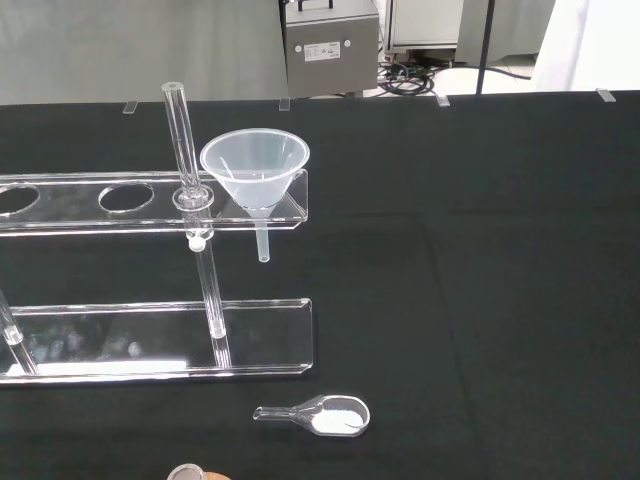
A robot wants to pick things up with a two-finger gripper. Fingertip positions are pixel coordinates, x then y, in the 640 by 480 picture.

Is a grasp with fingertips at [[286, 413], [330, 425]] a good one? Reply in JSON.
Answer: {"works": false, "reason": "finger_hits_object"}

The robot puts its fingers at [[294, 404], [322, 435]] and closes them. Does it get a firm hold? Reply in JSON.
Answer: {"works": false, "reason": "slips"}

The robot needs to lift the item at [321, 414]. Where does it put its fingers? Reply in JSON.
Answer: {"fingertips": [[329, 393], [332, 451]]}

